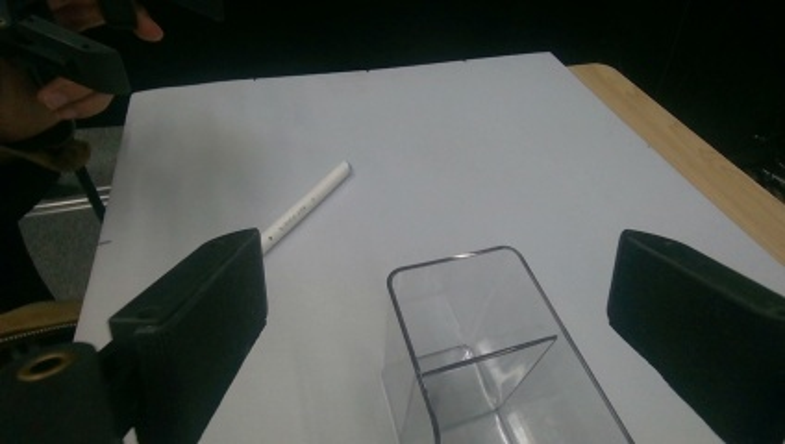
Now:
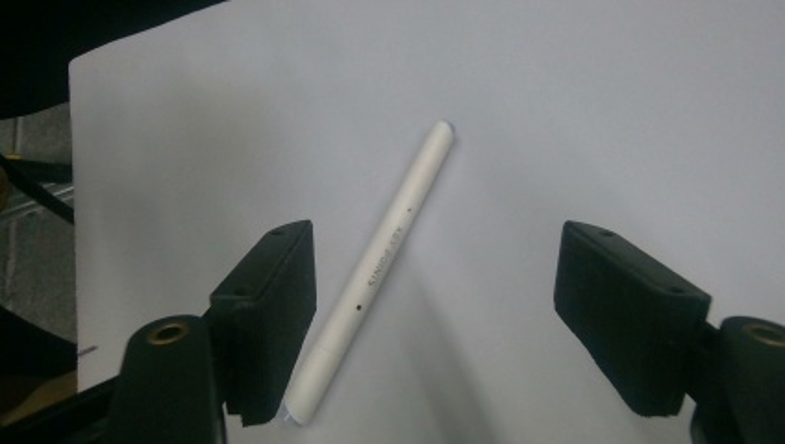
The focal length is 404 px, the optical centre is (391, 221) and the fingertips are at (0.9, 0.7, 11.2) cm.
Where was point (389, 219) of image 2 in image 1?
[300, 201]
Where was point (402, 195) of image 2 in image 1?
[311, 191]
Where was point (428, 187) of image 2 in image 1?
[327, 191]
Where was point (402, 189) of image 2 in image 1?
[312, 189]
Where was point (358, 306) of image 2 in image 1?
[270, 237]
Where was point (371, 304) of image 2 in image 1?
[279, 240]
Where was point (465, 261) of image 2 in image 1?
[338, 231]
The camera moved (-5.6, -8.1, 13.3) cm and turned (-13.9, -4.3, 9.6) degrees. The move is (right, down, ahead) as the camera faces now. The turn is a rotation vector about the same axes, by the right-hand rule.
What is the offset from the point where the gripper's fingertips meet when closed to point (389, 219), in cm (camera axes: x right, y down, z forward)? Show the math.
Same point in image 1: (300, 201)
Lens distortion: small
With the camera's turn undone = (300, 201) rotated by (13.9, 4.3, -9.6) degrees = (318, 115)
Disparity in y = 115 - 219 = -104 px
Pixels from centre = 115 - 221 = -106 px
Depth = (focal length * move down - pixels from centre * move ahead) / disparity = (404 * (-8.1) - (-106) * 13.3) / (-104) = (-3272.4 - (-1409.8)) / (-104) = -1862.6 / (-104) = 17.9 cm
Right of the camera = (x - centre x) * depth / focal length = (389 - 391) * 17.9 / 404 = -0.1 cm
Down from the camera = (y - centre y) * depth / focal length = (219 - 221) * 17.9 / 404 = -0.1 cm
Offset = (right, down, depth) - fingertips = (-0.1, -0.1, 17.9) - (0.9, 0.7, 11.2) = (-1.0, -0.8, 6.7) cm
Would closing now pinch that exact spot? no
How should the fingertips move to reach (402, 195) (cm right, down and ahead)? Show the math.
Same point in image 1: (311, 191)
Lens distortion: small
With the camera's turn undone = (311, 191) rotated by (13.9, 4.3, -9.6) degrees = (327, 102)
Disparity in y = 102 - 195 = -93 px
Pixels from centre = 102 - 221 = -119 px
Depth = (focal length * move down - pixels from centre * move ahead) / disparity = (404 * (-8.1) - (-119) * 13.3) / (-93) = (-3272.4 - (-1582.7)) / (-93) = -1689.7 / (-93) = 18.2 cm
Right of the camera = (x - centre x) * depth / focal length = (402 - 391) * 18.2 / 404 = 0.5 cm
Down from the camera = (y - centre y) * depth / focal length = (195 - 221) * 18.2 / 404 = -1.2 cm
Offset = (right, down, depth) - fingertips = (0.5, -1.2, 18.2) - (0.9, 0.7, 11.2) = (-0.4, -1.9, 7.0) cm
Would closing now pinch that exact spot? no
